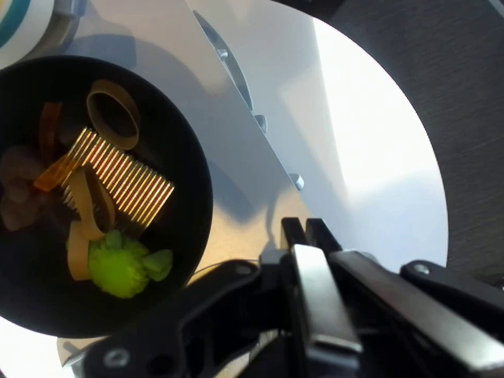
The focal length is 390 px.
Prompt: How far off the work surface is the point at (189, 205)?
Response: It's 58 millimetres up.

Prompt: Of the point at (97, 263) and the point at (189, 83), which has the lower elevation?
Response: It's the point at (189, 83).

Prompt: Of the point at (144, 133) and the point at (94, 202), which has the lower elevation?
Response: It's the point at (144, 133).

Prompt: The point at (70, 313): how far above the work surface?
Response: Its height is 77 millimetres.

